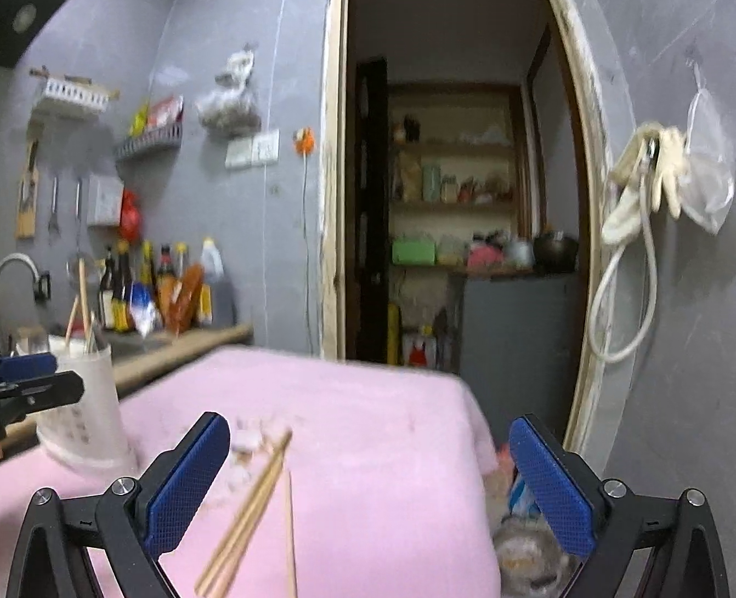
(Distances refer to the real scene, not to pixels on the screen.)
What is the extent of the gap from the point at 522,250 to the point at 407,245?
2.536 ft

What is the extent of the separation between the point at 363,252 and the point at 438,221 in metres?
0.688

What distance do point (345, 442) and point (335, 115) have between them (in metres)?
0.796

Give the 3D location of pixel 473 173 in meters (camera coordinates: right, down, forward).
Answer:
(0.665, -0.804, 1.974)

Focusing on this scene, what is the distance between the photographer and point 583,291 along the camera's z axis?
2.596ft

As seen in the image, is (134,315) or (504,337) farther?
(504,337)

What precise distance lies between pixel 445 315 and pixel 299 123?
1200 millimetres

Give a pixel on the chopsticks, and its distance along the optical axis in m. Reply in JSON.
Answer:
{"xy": [248, 516], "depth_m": 0.217}

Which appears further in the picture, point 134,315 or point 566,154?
point 566,154

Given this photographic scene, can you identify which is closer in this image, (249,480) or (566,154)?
(249,480)

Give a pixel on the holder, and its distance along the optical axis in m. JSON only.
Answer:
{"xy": [84, 417], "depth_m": 0.213}

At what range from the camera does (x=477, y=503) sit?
9.05 inches

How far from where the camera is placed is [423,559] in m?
0.176

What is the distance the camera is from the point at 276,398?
0.445 m

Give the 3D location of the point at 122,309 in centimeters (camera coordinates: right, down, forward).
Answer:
(-68.2, 1.9, 75.9)

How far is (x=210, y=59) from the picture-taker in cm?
84.7

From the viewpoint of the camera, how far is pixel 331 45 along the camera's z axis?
0.772m

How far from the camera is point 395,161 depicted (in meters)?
2.005

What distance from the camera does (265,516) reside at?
0.220 metres
